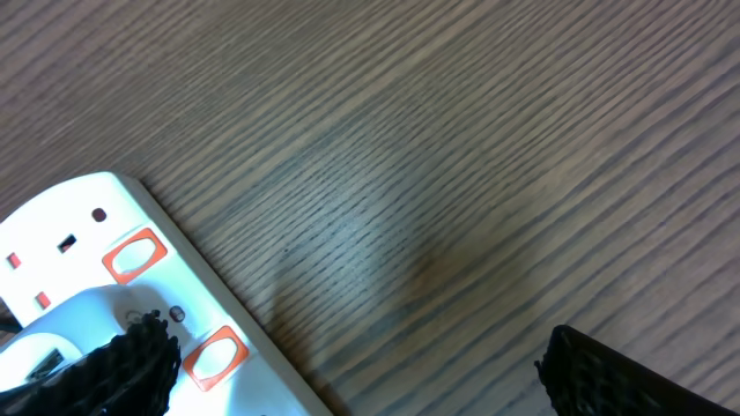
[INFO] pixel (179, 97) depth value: 185 mm
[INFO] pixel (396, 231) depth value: 168 mm
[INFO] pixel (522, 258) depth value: 162 mm
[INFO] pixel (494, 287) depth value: 162 mm
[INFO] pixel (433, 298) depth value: 163 mm
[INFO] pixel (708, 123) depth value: 164 mm
